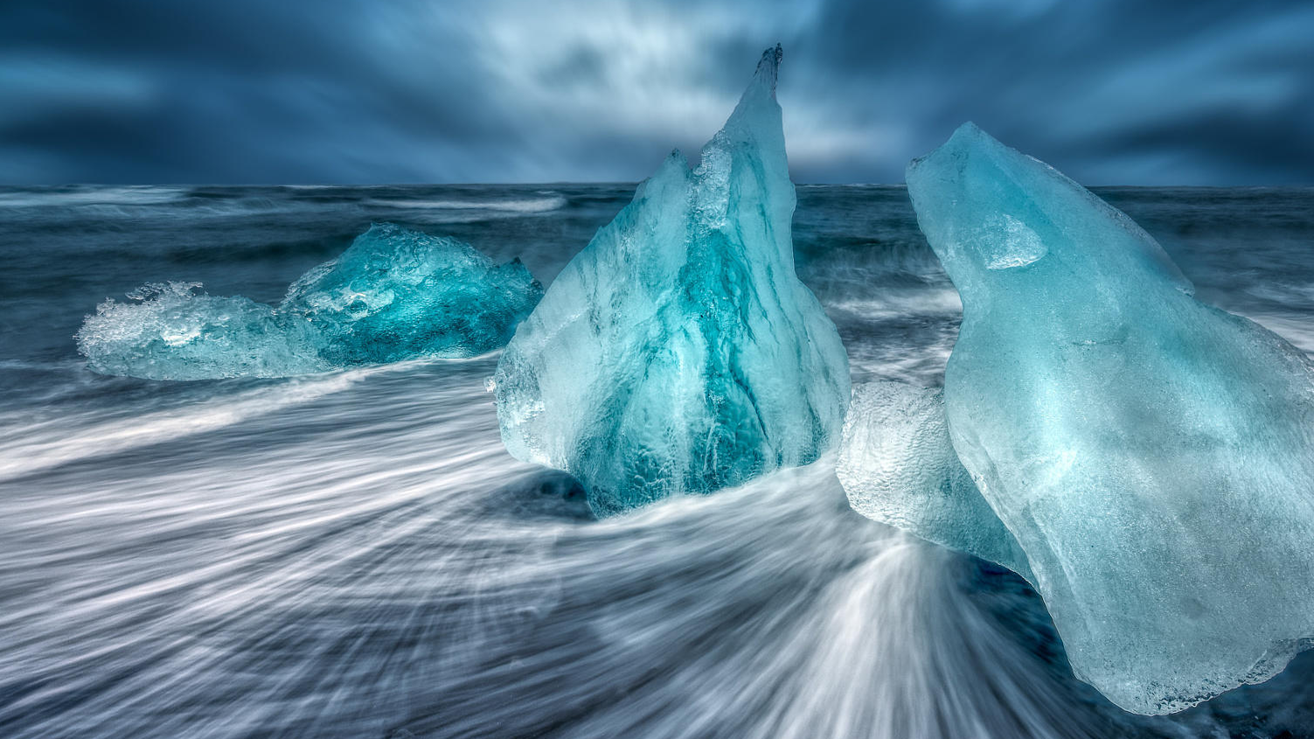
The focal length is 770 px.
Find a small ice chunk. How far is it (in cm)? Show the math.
Location: (1155, 447)
Opposite edges: (924, 163), (1310, 645)
Span in the image = √((1310 − 924)² + (645 − 163)²) = 618 px
True span ≈ 92.0 cm
Distance from the camera = focal length × true span / span in the image = 770 × 92.0 / 618 = 114.6 cm
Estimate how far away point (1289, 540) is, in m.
1.069
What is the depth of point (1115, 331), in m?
1.214
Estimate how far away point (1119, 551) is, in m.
1.083
